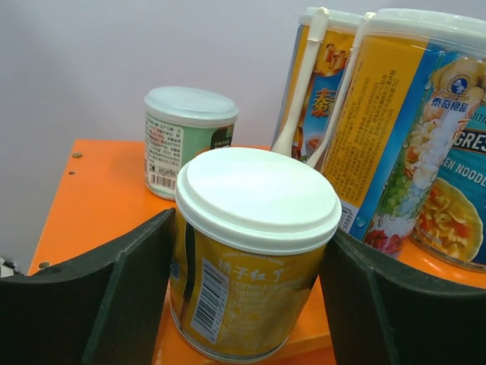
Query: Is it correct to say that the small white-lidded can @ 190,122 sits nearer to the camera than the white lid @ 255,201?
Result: no
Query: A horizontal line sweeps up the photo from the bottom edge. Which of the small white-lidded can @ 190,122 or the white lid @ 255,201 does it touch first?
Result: the white lid
